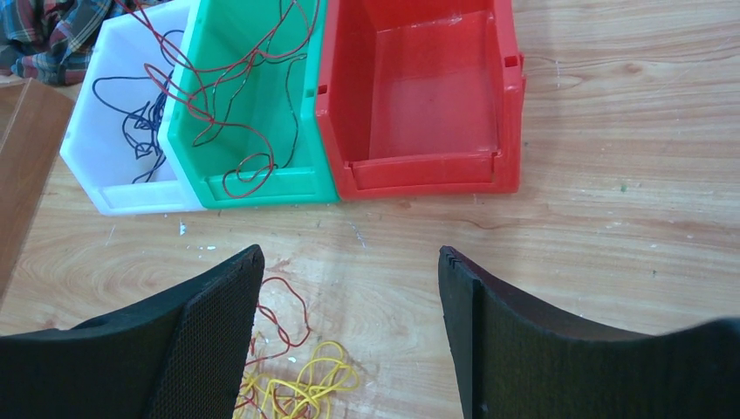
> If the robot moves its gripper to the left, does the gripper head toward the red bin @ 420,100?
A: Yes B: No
B
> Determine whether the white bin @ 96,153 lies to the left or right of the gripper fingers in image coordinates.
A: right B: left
B
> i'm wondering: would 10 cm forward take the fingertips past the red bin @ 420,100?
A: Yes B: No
B
